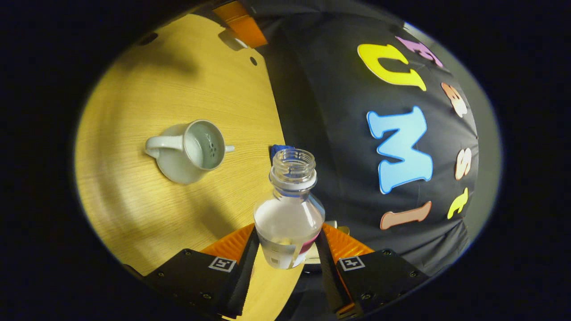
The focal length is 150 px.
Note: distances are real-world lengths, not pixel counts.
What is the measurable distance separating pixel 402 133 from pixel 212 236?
643mm

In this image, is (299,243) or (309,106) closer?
(299,243)

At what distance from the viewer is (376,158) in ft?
1.426

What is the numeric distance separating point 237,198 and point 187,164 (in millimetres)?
168

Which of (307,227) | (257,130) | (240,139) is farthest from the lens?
(257,130)

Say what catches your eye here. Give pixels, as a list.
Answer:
- open teapot (192, 150)
- uncapped water bottle (289, 218)
- desk (134, 191)

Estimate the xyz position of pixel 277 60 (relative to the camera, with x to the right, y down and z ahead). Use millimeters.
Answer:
(-40, -506, 456)

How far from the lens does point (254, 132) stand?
374mm

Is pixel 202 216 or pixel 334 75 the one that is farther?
pixel 334 75

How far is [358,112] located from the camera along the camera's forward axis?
0.425 metres

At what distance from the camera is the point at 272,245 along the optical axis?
0.340 feet

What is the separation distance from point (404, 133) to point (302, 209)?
535 millimetres

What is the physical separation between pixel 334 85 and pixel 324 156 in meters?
0.305

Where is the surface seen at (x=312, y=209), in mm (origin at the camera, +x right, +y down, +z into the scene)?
(19, 39, 103)

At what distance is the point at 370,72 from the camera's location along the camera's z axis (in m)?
0.367

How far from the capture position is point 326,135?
47.7cm

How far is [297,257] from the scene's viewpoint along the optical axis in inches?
4.65

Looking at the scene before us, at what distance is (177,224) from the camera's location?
139 millimetres
